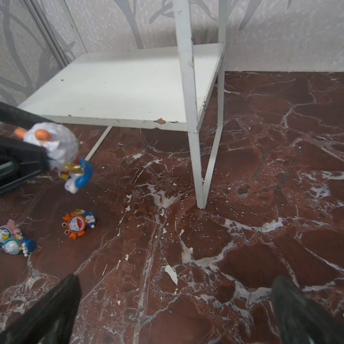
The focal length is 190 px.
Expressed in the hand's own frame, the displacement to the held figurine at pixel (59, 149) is 6.4 cm left, 4.9 cm up and 4.5 cm forward.
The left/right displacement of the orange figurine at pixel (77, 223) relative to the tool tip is 15.5 cm left.
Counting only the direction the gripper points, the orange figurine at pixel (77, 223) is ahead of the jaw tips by 19.3 cm.
